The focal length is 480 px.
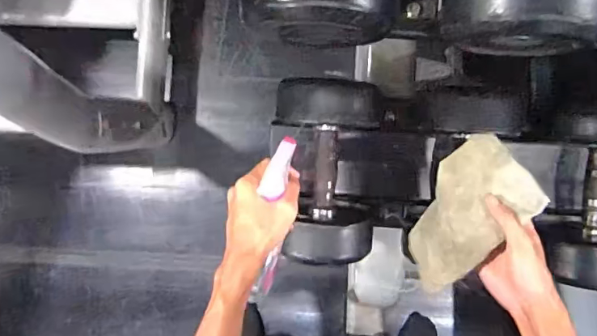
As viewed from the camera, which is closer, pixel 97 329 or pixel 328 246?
pixel 328 246

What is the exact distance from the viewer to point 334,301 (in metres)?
1.42

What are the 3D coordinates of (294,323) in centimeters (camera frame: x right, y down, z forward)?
(-0.7, 44.3, 135.8)

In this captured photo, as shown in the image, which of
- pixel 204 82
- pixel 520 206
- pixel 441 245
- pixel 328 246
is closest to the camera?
pixel 520 206

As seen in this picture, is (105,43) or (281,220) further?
(105,43)

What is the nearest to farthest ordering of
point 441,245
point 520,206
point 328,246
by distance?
1. point 520,206
2. point 441,245
3. point 328,246

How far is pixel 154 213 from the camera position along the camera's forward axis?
1.43m

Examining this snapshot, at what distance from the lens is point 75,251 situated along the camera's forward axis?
1.43 metres

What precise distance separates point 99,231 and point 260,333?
0.56 meters

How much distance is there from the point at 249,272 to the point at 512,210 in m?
0.27

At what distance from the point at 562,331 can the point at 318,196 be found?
1.299ft

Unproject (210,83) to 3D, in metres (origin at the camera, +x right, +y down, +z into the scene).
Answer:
(-0.253, -0.246, 1.414)

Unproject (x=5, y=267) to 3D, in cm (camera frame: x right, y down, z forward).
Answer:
(-85.6, 29.3, 145.5)

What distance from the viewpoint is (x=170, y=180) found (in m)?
1.42

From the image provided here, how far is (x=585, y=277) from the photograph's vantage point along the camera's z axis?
0.67 metres

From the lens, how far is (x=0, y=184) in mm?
1466

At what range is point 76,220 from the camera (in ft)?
4.77

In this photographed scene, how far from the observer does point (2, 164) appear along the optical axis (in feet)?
4.80

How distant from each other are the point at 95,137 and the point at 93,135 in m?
0.01

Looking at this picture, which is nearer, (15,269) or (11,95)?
(11,95)

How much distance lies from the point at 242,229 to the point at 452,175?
236 mm

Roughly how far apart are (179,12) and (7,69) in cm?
68.3

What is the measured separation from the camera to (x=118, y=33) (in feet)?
5.00
